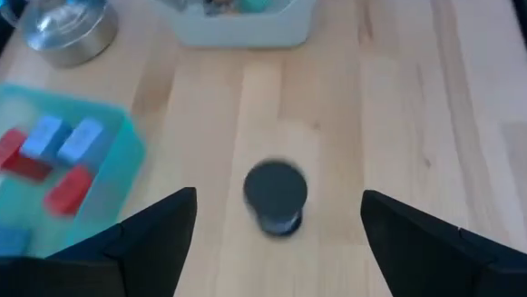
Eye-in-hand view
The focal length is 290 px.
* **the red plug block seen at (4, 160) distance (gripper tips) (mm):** 324
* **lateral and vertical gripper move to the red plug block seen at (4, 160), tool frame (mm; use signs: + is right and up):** (-263, -56)
